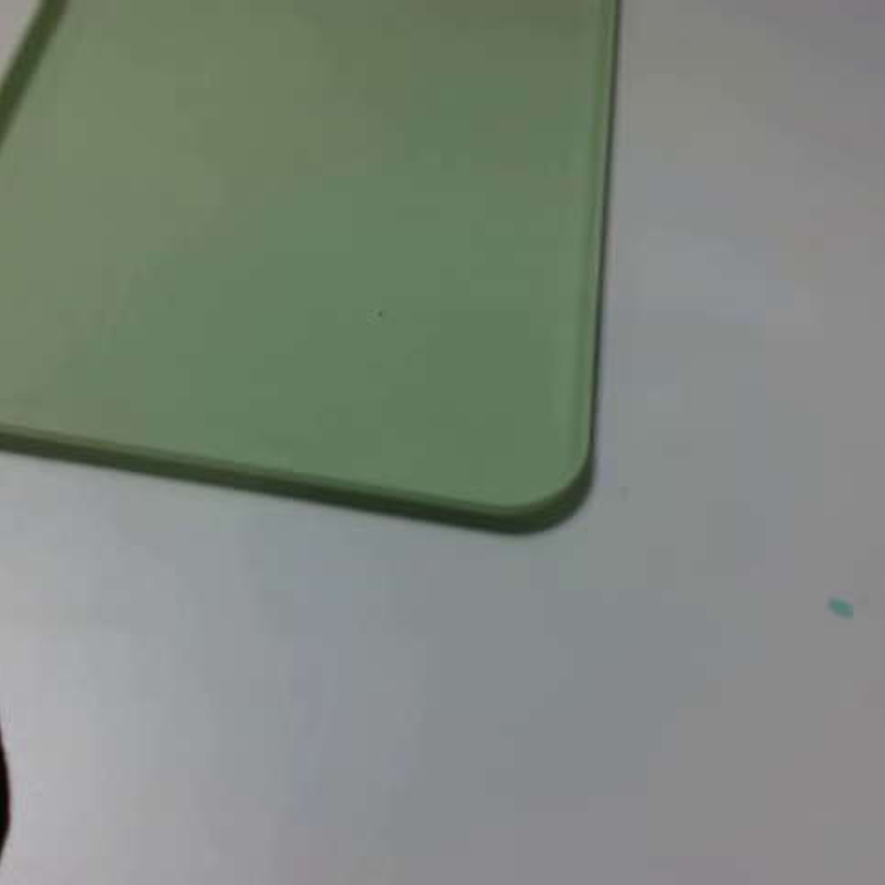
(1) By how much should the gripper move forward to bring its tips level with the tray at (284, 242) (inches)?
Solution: 14.2 in forward.
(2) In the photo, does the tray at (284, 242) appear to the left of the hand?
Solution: Yep
